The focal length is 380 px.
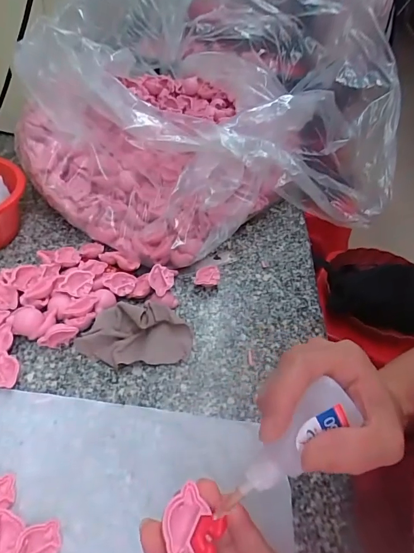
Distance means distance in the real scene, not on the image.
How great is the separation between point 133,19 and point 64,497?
724 millimetres

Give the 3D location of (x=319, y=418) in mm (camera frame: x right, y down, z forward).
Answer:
(57, 72, 193)

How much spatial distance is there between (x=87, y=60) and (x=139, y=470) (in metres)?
0.45

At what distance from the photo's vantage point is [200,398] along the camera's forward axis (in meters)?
0.37

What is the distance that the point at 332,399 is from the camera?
0.636 feet

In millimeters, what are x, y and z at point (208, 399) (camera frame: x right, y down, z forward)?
(1, 119, 371)

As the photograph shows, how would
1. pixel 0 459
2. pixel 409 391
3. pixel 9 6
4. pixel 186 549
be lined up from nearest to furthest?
pixel 186 549
pixel 409 391
pixel 0 459
pixel 9 6

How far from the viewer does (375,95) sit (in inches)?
22.81

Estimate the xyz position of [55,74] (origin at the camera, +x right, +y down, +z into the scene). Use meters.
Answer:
(-0.174, -0.232, 0.438)

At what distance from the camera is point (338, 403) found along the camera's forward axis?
0.19 meters

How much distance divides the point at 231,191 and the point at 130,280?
0.549 ft

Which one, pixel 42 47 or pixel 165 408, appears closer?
pixel 165 408

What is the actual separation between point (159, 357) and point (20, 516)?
169 millimetres

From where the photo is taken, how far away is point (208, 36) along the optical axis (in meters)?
0.68

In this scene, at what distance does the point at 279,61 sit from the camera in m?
0.70

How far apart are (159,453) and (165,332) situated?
12.2 centimetres

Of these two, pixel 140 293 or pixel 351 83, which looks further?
pixel 351 83

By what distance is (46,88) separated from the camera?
449mm

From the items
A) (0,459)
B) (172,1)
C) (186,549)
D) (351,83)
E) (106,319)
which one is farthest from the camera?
(172,1)

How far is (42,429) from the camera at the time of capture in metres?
0.34

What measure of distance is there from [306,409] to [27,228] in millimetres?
455

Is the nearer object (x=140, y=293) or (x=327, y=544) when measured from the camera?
(x=327, y=544)

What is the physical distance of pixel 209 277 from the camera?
469mm
